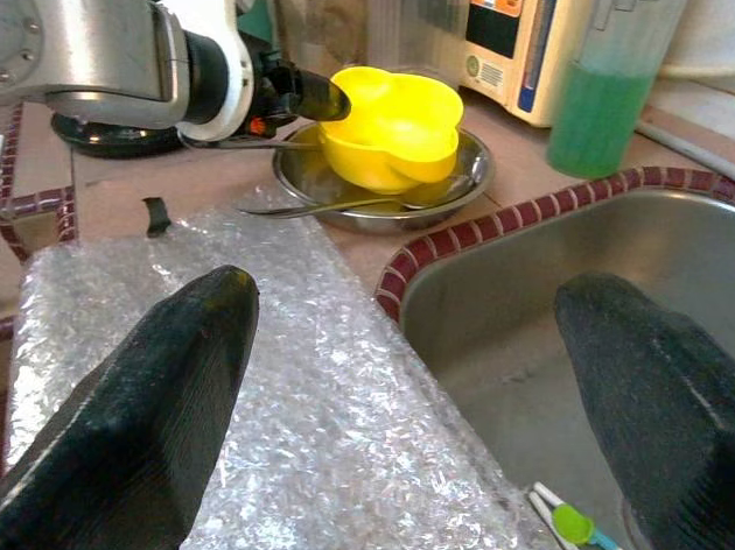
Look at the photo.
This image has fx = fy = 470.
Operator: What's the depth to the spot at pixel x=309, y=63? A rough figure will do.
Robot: 19 inches, roughly.
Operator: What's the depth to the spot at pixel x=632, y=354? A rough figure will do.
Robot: 3 inches, roughly.
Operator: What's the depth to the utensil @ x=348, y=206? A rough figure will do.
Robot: 12 inches, roughly.
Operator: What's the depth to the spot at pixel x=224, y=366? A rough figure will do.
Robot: 3 inches, roughly.
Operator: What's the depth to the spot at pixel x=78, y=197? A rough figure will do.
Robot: 15 inches, roughly.
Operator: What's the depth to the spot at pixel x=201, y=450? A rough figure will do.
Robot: 3 inches, roughly.
